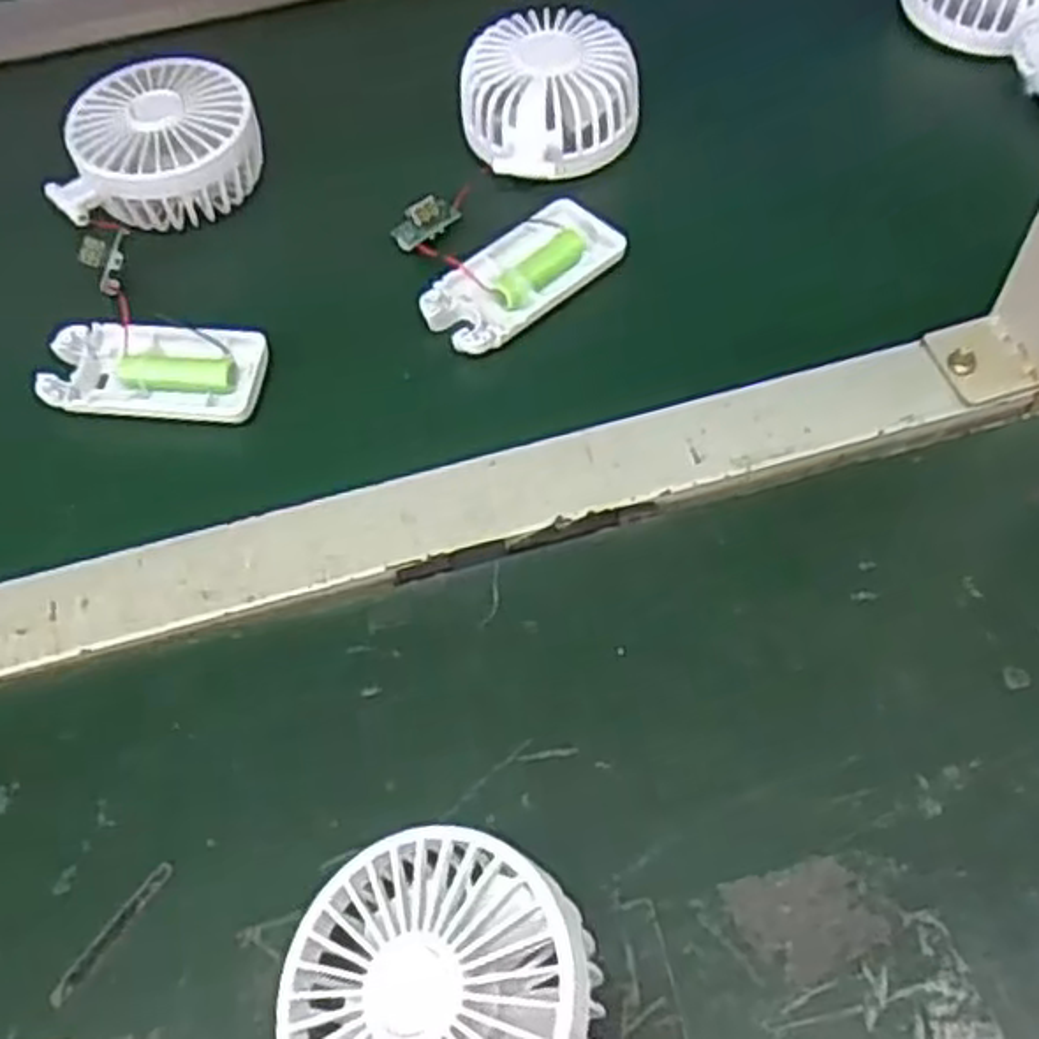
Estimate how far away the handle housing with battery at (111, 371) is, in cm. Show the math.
Edge pixels: (36, 373), (263, 387)
True size ≈ 10.0 cm
Size in pixels = sqrt((263 - 36)^2 + (387 - 373)^2) = 227 px
Focal length ≈ 1070 px
Distance from the camera = focal length * true size / size in pixels = 1070 * 10.0 / 227 = 47.1 cm
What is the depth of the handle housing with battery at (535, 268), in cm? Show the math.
Edge pixels: (434, 333), (603, 220)
True size ≈ 9.2 cm
Size in pixels = sqrt((603 - 434)^2 + (333 - 220)^2) = 203 px
Distance from the camera = focal length * true size / size in pixels = 1070 * 9.2 / 203 = 48.5 cm
